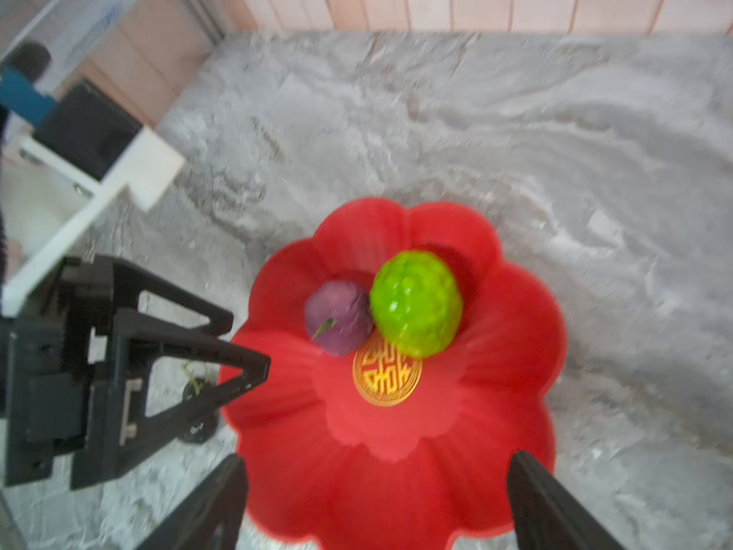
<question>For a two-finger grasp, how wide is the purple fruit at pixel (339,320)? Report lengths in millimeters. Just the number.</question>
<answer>55</answer>
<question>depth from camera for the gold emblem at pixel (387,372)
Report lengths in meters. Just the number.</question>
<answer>0.274</answer>
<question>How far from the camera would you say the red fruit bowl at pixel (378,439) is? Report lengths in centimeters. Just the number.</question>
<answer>25.6</answer>
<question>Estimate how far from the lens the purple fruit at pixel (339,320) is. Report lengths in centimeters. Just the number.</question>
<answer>24.9</answer>
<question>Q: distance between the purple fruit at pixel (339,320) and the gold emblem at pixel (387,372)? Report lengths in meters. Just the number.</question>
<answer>0.063</answer>
